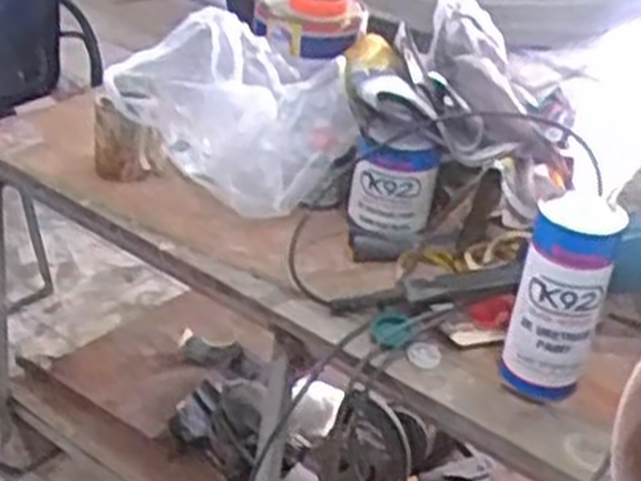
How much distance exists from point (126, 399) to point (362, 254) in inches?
24.63

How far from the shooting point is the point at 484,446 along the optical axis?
1034 millimetres

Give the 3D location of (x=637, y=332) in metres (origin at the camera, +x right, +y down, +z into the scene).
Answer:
(0.337, 0.098, 1.090)

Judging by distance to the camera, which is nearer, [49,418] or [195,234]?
[195,234]

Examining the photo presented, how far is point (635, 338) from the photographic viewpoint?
1091 mm

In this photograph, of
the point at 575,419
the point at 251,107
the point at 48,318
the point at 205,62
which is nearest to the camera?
the point at 575,419

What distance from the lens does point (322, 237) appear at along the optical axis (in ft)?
4.157

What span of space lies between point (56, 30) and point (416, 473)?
3.428ft

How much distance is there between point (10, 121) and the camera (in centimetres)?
153.7

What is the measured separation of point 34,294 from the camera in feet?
7.089

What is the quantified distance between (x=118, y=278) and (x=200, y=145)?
107.2cm

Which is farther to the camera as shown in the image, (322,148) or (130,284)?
(130,284)

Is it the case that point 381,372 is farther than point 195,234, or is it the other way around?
point 195,234

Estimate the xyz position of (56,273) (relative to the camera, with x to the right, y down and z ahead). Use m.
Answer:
(-0.601, 0.076, 2.316)

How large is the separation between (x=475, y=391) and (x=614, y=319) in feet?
0.551

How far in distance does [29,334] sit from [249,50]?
1.006m

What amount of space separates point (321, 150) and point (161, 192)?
218 mm

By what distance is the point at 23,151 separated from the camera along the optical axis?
1.417 m

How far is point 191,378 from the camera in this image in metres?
1.744

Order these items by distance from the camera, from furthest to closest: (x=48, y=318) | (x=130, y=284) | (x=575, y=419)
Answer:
(x=130, y=284), (x=48, y=318), (x=575, y=419)

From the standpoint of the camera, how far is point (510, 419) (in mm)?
1019

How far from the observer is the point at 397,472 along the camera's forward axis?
1458 mm

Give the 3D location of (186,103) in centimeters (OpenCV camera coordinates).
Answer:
(-18.1, -18.4, 137.4)
